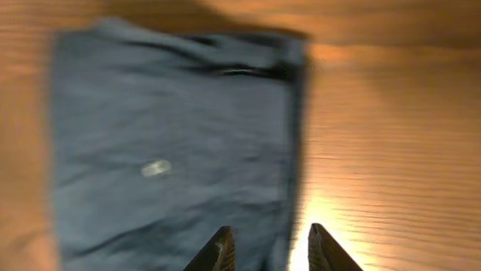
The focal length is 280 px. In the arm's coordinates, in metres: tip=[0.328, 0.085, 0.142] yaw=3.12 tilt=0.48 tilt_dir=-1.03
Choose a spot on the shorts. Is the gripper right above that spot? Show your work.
Shorts: at (170, 146)
Spot straight below the gripper: (317, 180)
Gap right in the image ~ -0.150 m
Gap up in the image ~ 0.028 m
Image right, in the arm's axes = (cos(yaw), sin(yaw)) = (cos(3.12), sin(3.12)) = (-1.000, 0.022)
Image up, in the arm's axes = (-sin(yaw), cos(yaw)) = (-0.022, -1.000)
Move = gap right * image right + gap up * image up = -0.150 * (-1.000, 0.022) + 0.028 * (-0.022, -1.000) = (0.149, -0.031) m
New position = tip + move = (0.328, 0.085) + (0.149, -0.031) = (0.477, 0.054) m
Distance to move = sqrt(0.149**2 + (-0.031)**2) = 0.152 m
Lined up (within 0.02 m)? 0.152 >= 0.02, so no
